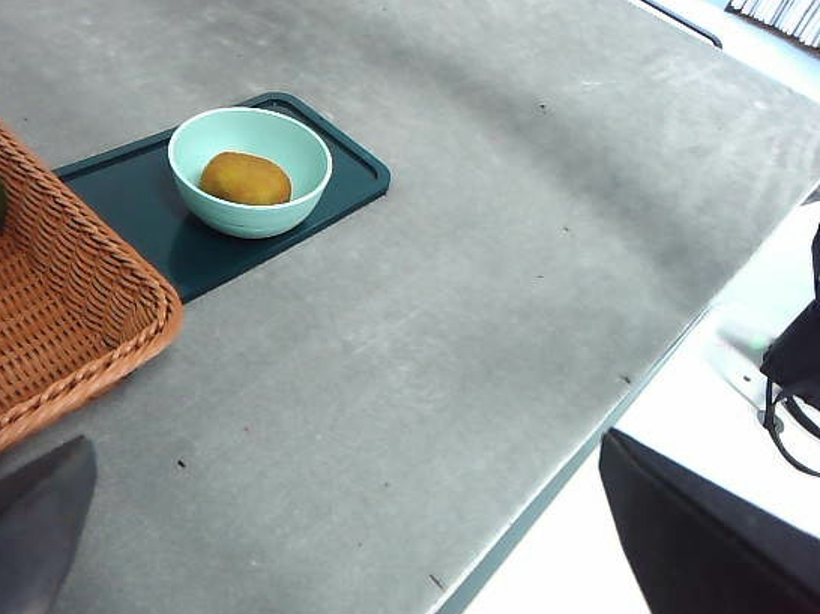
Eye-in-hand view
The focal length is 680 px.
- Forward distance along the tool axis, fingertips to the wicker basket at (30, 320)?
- ~29.5 centimetres
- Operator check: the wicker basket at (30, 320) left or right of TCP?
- left
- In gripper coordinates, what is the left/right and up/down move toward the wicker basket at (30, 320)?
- 20.4 centimetres left; 10.1 centimetres down
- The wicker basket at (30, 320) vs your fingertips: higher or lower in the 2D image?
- higher
